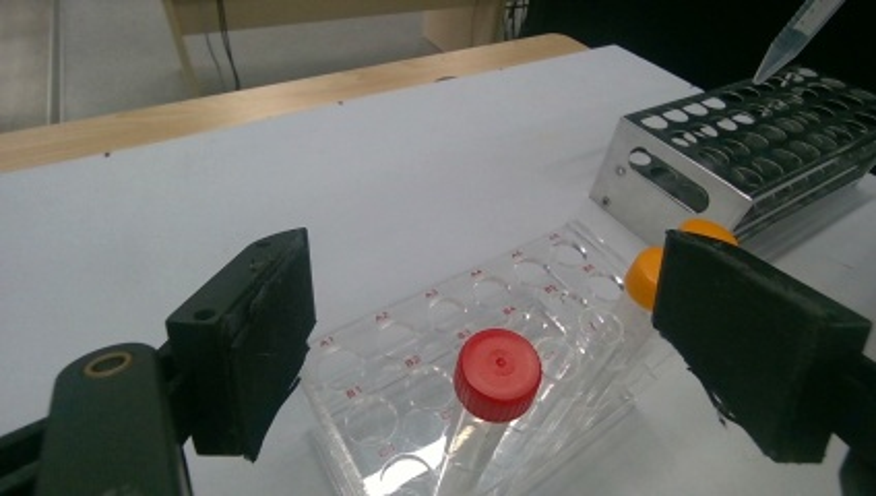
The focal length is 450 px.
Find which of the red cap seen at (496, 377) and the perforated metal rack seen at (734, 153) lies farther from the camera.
perforated metal rack
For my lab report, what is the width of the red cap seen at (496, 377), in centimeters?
1.9
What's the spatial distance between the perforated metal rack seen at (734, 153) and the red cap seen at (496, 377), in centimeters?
27.5
